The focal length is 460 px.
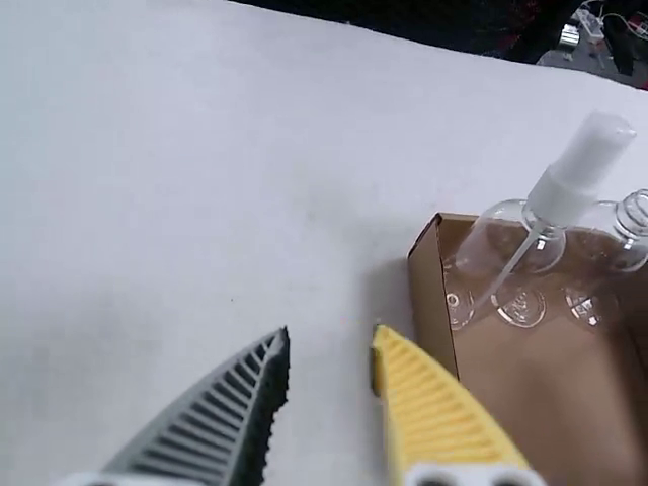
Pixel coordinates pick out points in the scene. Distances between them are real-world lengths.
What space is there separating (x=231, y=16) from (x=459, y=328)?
11.24 inches

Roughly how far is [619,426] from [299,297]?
198mm

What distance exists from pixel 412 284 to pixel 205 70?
0.684 feet

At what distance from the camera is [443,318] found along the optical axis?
0.227 metres

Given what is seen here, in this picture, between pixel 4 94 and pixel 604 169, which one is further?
pixel 4 94

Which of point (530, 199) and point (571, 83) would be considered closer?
point (530, 199)

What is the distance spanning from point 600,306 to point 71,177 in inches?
13.23

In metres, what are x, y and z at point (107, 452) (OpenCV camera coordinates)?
(-0.099, 0.095, 0.210)

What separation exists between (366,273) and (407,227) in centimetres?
4.6

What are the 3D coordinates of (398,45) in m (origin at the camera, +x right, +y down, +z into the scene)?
(0.061, -0.163, 0.374)

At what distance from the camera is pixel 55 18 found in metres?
0.323

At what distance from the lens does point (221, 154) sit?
0.295 meters

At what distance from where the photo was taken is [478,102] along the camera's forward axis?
0.360 meters

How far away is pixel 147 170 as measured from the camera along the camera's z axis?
0.280 m

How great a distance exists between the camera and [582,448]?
25.2 cm

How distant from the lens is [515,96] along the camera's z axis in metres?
0.371

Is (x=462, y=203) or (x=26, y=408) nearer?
(x=26, y=408)

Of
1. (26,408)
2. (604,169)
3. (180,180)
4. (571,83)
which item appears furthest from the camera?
(571,83)

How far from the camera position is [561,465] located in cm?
24.5

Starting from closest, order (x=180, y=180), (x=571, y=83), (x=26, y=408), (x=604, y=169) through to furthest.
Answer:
(x=604, y=169) < (x=26, y=408) < (x=180, y=180) < (x=571, y=83)

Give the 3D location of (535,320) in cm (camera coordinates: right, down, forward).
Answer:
(12.9, 4.6, 28.0)

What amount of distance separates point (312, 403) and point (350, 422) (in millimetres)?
22

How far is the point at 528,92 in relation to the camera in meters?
0.375
